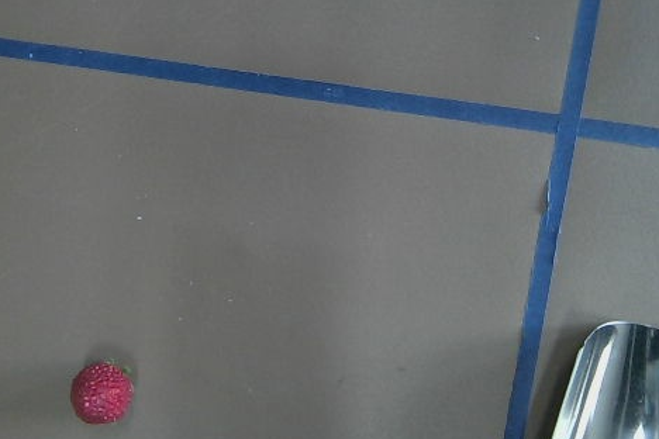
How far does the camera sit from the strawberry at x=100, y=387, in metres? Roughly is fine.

0.33

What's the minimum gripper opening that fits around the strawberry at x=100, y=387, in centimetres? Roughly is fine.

3

